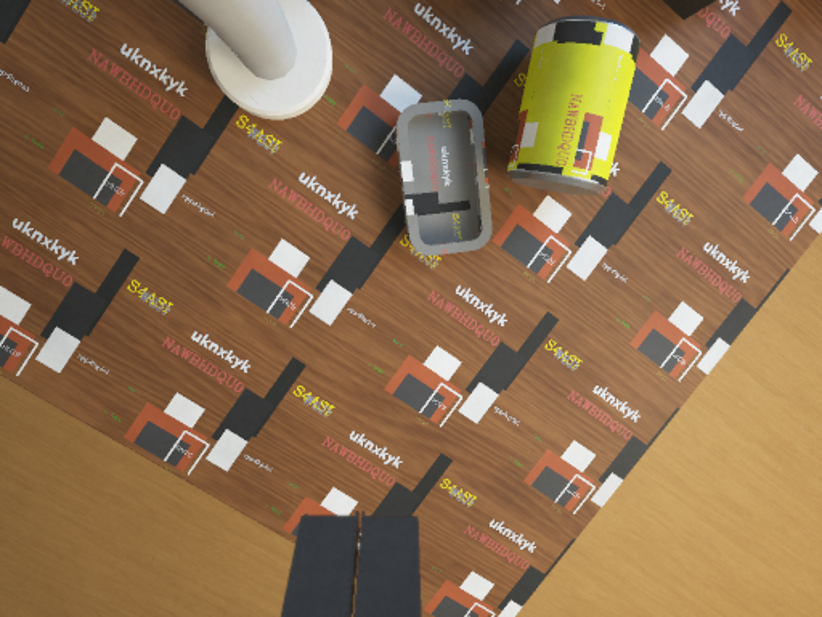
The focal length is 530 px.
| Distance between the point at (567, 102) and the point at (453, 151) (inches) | 3.8 |
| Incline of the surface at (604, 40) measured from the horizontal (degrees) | 2 |
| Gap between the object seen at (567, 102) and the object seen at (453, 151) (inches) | 0.6 |
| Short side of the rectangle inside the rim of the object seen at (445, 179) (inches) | 2.0 |
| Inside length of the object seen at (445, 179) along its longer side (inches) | 3.9 |
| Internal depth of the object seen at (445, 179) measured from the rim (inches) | 0.5 |
